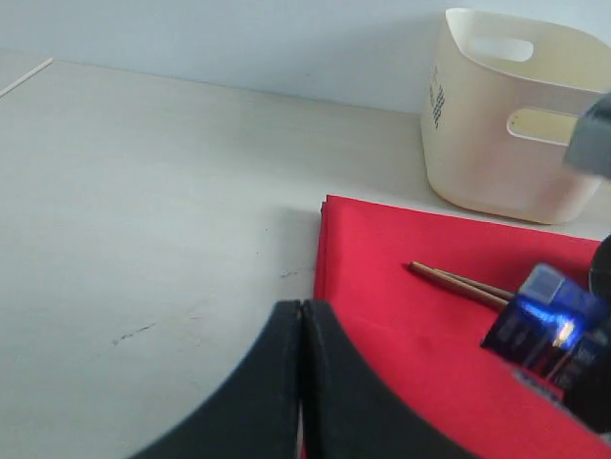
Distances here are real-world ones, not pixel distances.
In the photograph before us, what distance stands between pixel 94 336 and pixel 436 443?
0.303 metres

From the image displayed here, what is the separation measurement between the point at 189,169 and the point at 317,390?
0.437m

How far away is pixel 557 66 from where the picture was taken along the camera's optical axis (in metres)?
0.604

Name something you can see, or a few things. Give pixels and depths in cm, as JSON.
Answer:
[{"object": "cream bin", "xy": [508, 141], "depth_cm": 43.4}]

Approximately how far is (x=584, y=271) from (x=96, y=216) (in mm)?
425

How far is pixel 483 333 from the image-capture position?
35.2 centimetres

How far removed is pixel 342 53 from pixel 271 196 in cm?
27.0

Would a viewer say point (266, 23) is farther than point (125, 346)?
Yes

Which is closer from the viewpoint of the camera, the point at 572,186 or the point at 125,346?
the point at 125,346

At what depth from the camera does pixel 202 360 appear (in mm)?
317

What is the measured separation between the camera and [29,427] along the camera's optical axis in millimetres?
270

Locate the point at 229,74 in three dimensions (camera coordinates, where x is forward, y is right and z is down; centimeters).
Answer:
(66.3, -10.6, -21.6)

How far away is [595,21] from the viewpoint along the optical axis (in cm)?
59.5

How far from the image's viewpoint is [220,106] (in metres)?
0.618

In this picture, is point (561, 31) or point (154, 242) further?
point (561, 31)

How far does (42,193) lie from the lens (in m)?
0.430

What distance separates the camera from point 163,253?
0.390 m

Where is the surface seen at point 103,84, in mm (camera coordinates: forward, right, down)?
(624, -265, -189)
